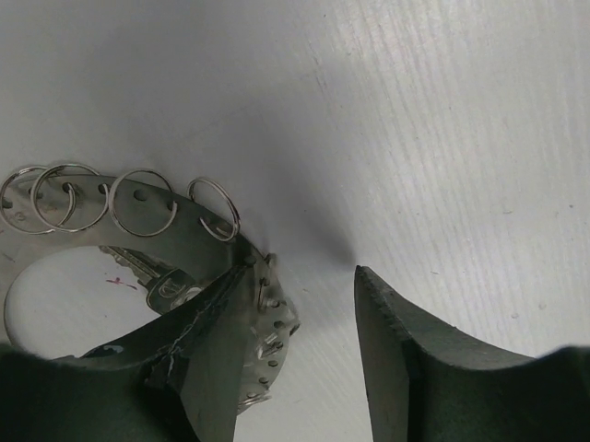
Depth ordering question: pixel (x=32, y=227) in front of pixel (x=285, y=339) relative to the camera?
Yep.
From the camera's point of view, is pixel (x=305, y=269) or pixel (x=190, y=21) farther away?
Pixel (x=305, y=269).
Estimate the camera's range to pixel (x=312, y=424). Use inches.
~7.8 inches.
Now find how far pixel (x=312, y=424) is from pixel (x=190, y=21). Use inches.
~7.2 inches.
